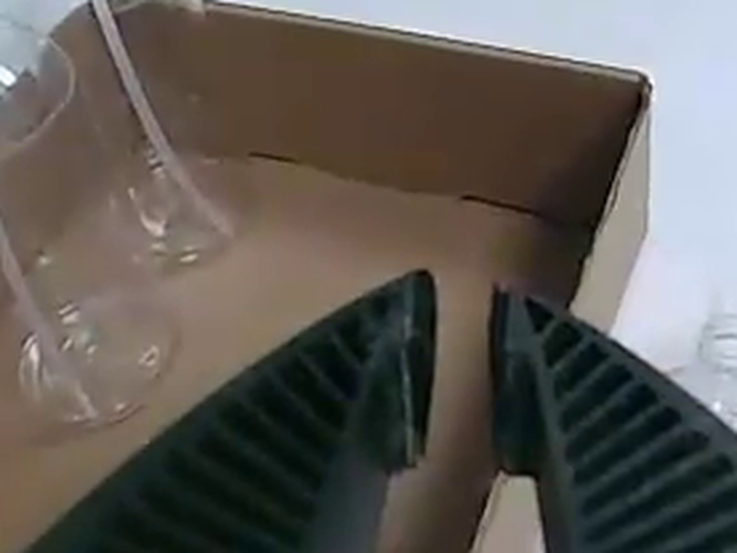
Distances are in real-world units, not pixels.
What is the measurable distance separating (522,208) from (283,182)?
72 mm

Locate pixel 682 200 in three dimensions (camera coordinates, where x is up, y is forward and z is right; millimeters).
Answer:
(21, 339, 90)

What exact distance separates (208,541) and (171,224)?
0.232 m

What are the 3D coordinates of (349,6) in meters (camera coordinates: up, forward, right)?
(0.096, 0.425, -0.007)

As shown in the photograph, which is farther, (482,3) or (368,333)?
(482,3)

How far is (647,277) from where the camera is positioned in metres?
0.320

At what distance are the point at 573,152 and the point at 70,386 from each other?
0.138 metres

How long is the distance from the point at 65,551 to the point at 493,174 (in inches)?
9.38

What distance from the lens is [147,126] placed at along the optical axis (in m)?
0.301

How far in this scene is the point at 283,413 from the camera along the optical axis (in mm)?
115

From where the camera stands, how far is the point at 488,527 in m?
0.217

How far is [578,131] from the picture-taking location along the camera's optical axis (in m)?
0.294

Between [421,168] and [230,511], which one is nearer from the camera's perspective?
[230,511]

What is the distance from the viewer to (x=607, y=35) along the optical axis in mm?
398

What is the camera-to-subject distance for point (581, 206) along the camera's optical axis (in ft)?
1.042

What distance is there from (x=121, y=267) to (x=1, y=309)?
0.033 m

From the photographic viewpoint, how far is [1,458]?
306 mm

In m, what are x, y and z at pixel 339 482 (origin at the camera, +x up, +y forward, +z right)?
(-0.018, 0.108, -0.002)

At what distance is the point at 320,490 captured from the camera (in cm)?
10.5

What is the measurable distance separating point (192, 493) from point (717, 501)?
0.141 ft
